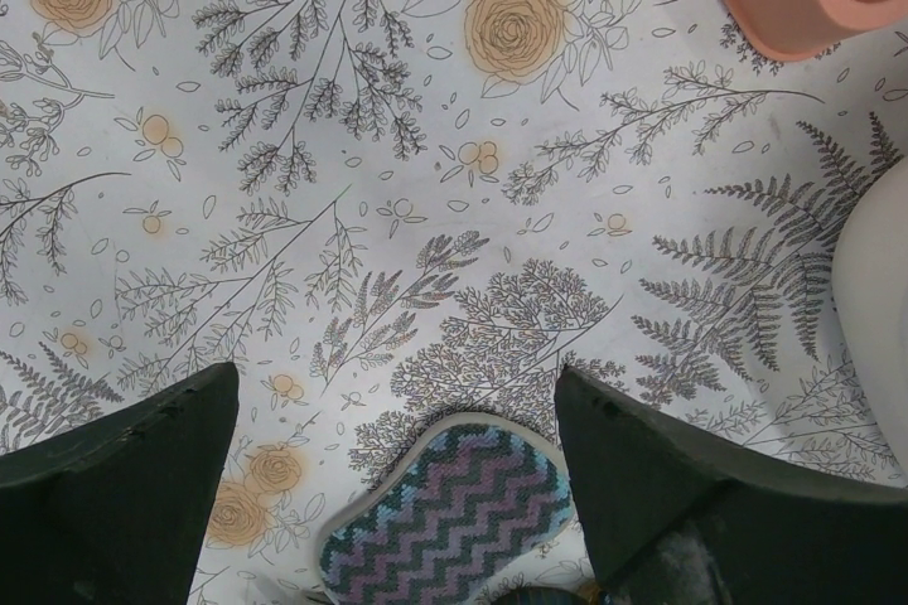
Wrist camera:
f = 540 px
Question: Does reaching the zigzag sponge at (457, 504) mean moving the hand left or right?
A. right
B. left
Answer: A.

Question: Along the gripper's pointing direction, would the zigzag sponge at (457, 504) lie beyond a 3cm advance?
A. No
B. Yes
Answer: A.

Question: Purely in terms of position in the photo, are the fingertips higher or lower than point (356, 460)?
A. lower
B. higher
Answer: B.

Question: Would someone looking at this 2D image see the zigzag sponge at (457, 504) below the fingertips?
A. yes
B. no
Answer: A.

